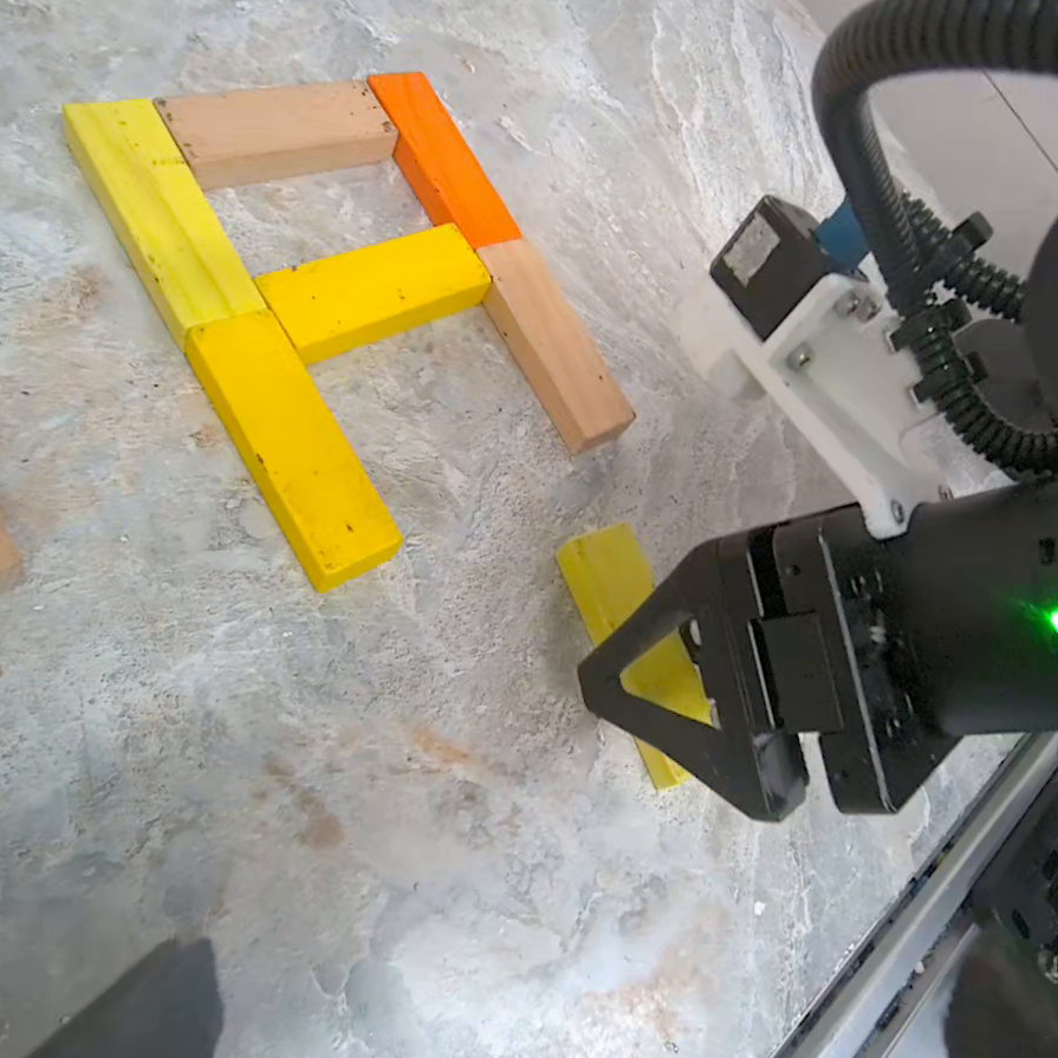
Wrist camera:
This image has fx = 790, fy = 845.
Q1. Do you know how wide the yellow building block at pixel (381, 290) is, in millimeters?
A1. I'd estimate 33 millimeters.

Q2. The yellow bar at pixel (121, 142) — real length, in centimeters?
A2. I'd guess 8.6 centimeters.

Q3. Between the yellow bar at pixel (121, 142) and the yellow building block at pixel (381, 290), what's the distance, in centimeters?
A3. 9.5 centimeters

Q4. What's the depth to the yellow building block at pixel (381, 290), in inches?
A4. It's about 11.6 inches away.

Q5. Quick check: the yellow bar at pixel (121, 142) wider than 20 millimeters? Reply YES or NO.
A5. YES

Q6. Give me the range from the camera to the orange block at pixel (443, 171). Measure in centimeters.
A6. Estimated at 33.6 centimeters.

